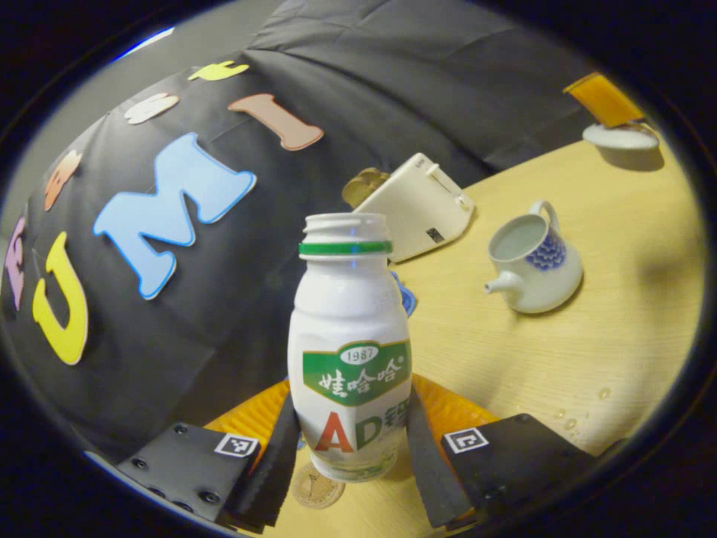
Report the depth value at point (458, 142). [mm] 534 millimetres.
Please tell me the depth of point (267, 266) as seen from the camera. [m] 0.456 metres.
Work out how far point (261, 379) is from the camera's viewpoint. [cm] 42.9 centimetres.
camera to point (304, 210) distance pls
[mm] 498 millimetres.
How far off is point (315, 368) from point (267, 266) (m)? 0.412 metres.
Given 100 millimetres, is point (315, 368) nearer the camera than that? Yes.
